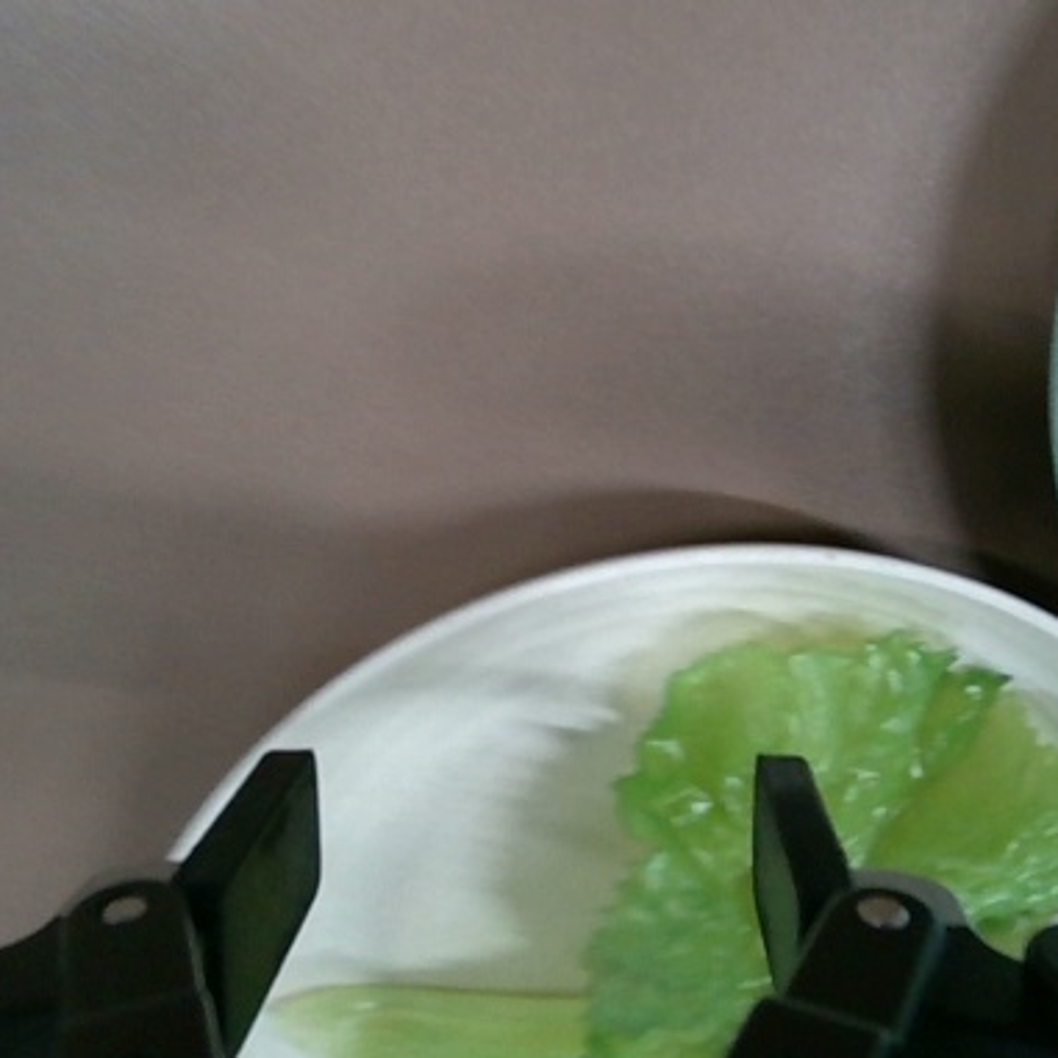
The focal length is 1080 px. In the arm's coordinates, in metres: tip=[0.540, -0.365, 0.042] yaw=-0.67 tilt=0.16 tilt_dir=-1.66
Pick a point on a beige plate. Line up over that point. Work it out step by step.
Beige plate: at (454, 728)
Where the gripper would land: (526, 725)
Gap right in the image: about -0.013 m
Gap up in the image: about 0.001 m
Image right, in the arm's axes = (cos(yaw), sin(yaw)) = (cos(-0.67), sin(-0.67)) = (0.784, -0.621)
Image up, in the arm's axes = (-sin(yaw), cos(yaw)) = (0.621, 0.784)
Move = gap right * image right + gap up * image up = -0.013 * (0.784, -0.621) + 0.001 * (0.621, 0.784) = (-0.010, 0.009) m
Target = tip + move = (0.540, -0.365) + (-0.010, 0.009) = (0.530, -0.356) m
Length of the move = sqrt((-0.010)^2 + 0.009^2) = 0.013 m
Lined up to begin with (within 0.02 m)? 0.013 < 0.02, so yes
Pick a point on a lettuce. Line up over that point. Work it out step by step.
Lettuce: at (909, 790)
Where the gripper would land: (526, 725)
Gap right in the image: about 0.070 m
Gap up in the image: about -0.012 m
Image right, in the arm's axes = (cos(yaw), sin(yaw)) = (cos(-0.67), sin(-0.67)) = (0.784, -0.621)
Image up, in the arm's axes = (-sin(yaw), cos(yaw)) = (0.621, 0.784)
Move = gap right * image right + gap up * image up = 0.070 * (0.784, -0.621) + (-0.012) * (0.621, 0.784) = (0.047, -0.053) m
Target = tip + move = (0.540, -0.365) + (0.047, -0.053) = (0.587, -0.418) m
Length of the move = sqrt(0.047^2 + (-0.053)^2) = 0.071 m
Lined up to begin with (within 0.02 m)? 0.071 >= 0.02, so no
